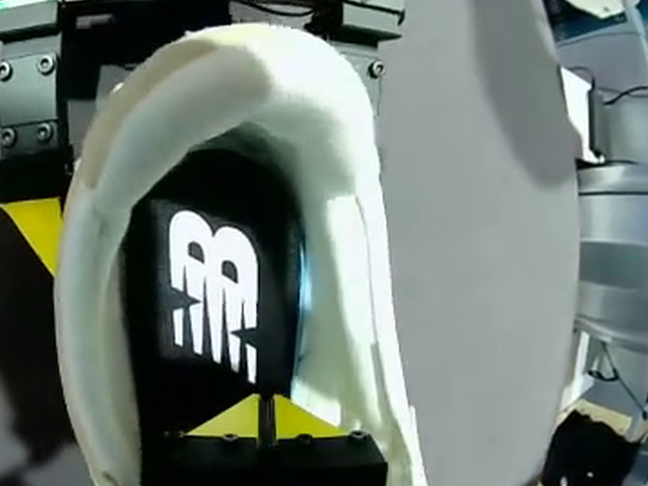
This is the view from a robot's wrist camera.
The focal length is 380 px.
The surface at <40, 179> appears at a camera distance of 8.8 cm.
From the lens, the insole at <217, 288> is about 11.7 cm away.
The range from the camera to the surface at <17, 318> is 12.1 cm.
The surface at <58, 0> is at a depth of 7.3 cm.
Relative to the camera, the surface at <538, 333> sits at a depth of 28.3 cm.
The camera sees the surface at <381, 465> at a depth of 7.5 cm.
